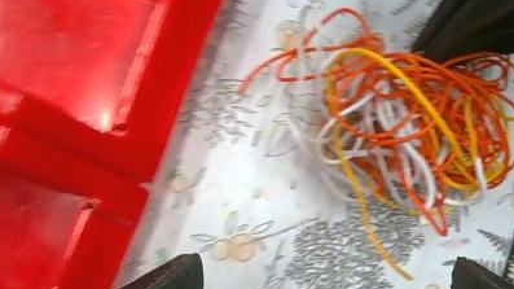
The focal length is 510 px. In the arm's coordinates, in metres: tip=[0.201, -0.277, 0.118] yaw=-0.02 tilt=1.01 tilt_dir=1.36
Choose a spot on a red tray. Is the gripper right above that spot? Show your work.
Red tray: pixel (73, 1)
Where the gripper would land: (267, 266)
Offset right in the image ≈ -0.090 m
Offset up in the image ≈ 0.115 m
Image right, in the arm's axes = (cos(yaw), sin(yaw)) = (cos(-0.02), sin(-0.02)) = (1.000, -0.020)
Image up, in the arm's axes = (-sin(yaw), cos(yaw)) = (0.020, 1.000)
Move = offset right × image right + offset up × image up = -0.090 × (1.000, -0.020) + 0.115 × (0.020, 1.000) = (-0.088, 0.117) m
Target = tip + move = (0.201, -0.277) + (-0.088, 0.117) = (0.113, -0.160) m
Length of the move = √((-0.088)² + 0.117²) = 0.146 m
Lined up (within 0.02 m)? 0.146 ≥ 0.02, so no
